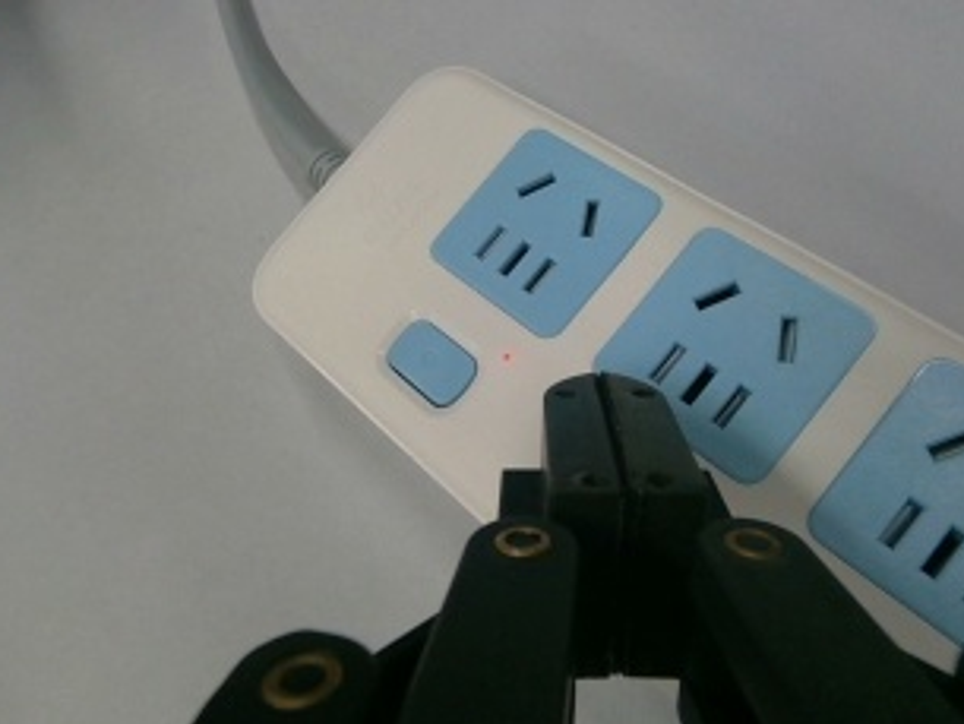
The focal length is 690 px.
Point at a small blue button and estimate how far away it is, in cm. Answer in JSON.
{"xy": [431, 362], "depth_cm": 12.8}
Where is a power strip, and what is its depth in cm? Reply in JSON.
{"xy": [497, 260], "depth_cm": 13.0}
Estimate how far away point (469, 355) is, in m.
0.126
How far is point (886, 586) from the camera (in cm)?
9.6
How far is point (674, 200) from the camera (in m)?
0.124
